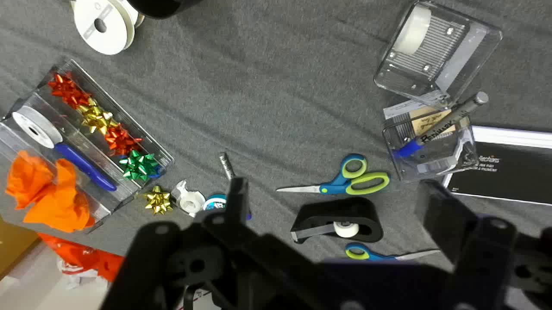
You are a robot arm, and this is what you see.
Query: The point at (x=493, y=41) or the point at (x=185, y=41), farther from camera?
Result: point at (x=185, y=41)
Query: Guess how far the point at (x=255, y=97) is from the lens. I need it in meters. Roughly is fine.
Result: 0.52
Query: What's the distance to the point at (x=14, y=108) from the camera position (meters)? Roughly is fine.
Result: 0.56
Query: Out of the point at (x=256, y=264) and the point at (x=351, y=41), which is closer in?
Result: point at (x=256, y=264)
Query: Guess how far the point at (x=168, y=200) is from the lens. I need it in meters. Roughly is fine.
Result: 0.70
